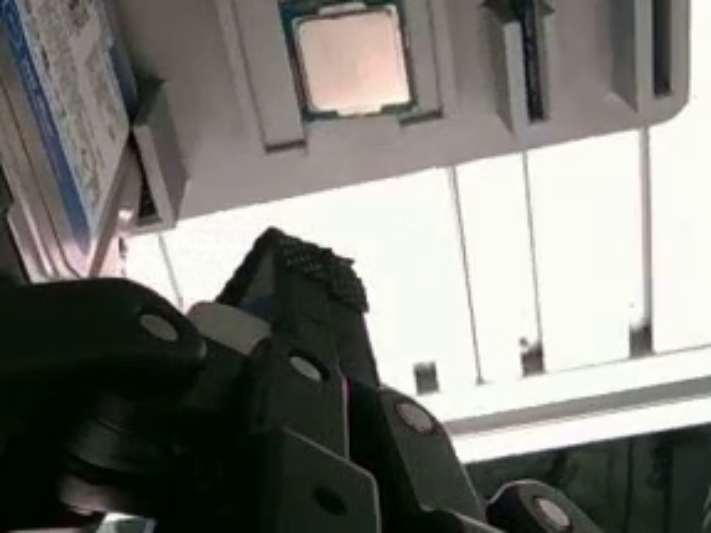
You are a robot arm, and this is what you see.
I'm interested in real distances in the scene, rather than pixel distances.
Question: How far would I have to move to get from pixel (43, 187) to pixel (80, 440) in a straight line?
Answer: 9.8 centimetres

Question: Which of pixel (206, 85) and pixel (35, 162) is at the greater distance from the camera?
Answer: Pixel (206, 85)

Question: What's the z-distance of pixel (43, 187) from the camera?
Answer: 18.8 centimetres

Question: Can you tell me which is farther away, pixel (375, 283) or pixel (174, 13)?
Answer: Pixel (375, 283)

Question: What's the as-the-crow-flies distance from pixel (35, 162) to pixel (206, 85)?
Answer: 12.9 centimetres

